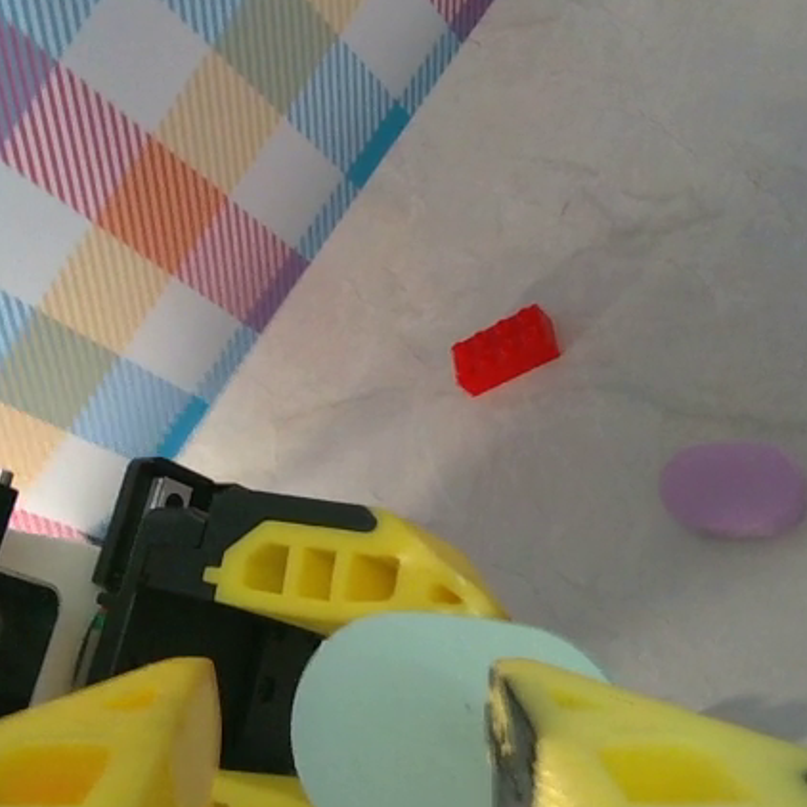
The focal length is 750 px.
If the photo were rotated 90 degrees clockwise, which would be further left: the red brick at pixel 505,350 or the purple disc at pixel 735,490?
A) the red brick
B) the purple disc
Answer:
B)
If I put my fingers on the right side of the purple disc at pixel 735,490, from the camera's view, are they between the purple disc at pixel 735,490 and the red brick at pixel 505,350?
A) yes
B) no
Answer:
B)
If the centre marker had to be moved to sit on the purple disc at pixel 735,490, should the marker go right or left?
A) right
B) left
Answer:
A)
